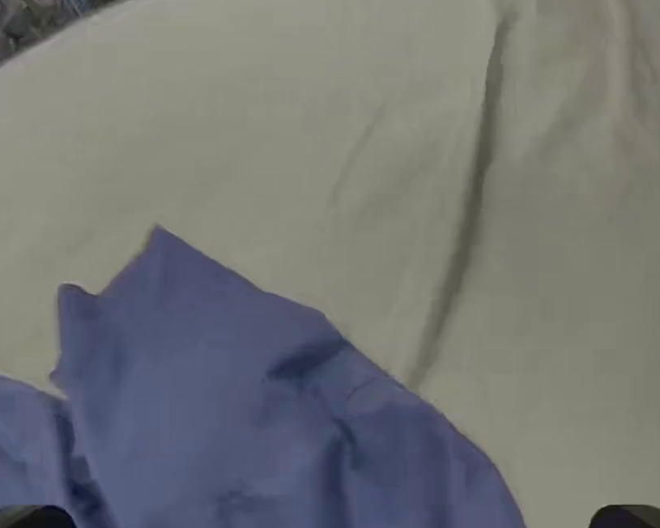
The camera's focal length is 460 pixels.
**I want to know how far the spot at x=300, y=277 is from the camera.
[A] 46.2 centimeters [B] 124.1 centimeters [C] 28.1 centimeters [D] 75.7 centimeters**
C

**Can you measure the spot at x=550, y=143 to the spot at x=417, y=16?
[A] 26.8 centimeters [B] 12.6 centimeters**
A

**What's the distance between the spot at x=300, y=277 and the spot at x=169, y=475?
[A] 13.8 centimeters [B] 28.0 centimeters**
A

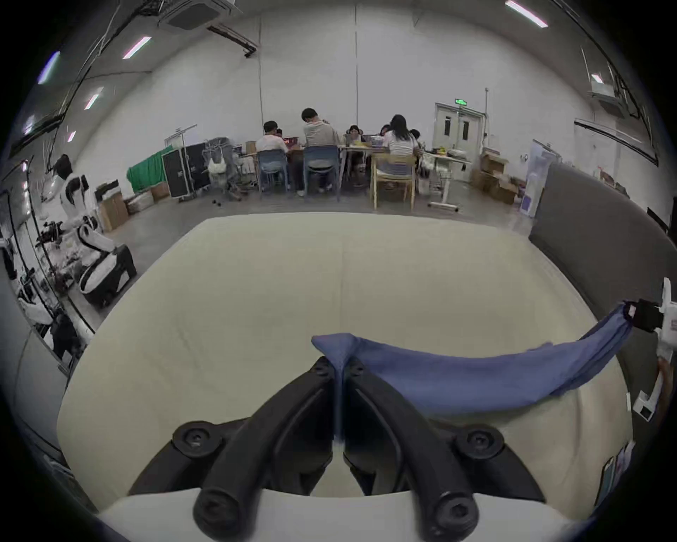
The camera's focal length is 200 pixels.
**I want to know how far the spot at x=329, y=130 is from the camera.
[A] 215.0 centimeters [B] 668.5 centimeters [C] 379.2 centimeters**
A

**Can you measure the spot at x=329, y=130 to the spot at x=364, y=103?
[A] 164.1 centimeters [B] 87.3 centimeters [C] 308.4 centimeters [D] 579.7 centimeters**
C

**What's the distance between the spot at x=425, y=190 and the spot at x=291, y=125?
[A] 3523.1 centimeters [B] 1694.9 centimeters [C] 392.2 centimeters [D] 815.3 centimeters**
C

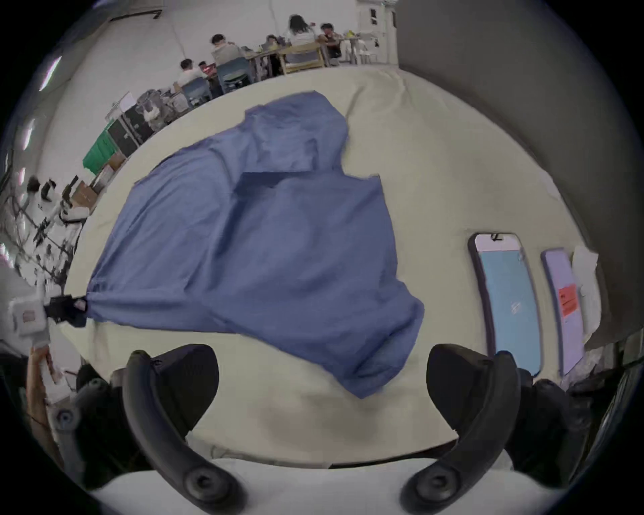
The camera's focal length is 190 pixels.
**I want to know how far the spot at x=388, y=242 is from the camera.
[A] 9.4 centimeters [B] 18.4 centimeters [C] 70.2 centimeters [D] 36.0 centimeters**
B

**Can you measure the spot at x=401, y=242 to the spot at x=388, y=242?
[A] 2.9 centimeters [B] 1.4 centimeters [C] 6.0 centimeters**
B

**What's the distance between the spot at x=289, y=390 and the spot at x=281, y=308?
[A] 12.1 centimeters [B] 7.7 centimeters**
B

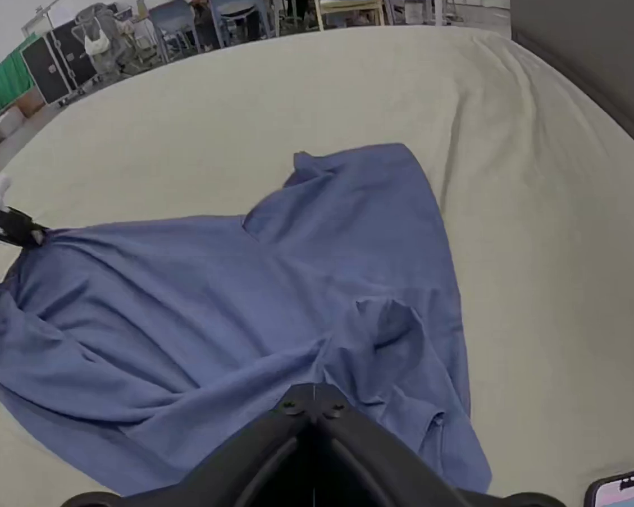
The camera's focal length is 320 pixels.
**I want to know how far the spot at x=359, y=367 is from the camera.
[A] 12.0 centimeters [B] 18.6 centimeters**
B

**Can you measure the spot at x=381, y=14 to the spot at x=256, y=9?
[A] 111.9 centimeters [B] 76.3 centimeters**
A

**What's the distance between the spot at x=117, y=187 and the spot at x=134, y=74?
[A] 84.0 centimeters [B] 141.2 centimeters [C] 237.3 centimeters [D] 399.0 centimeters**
D

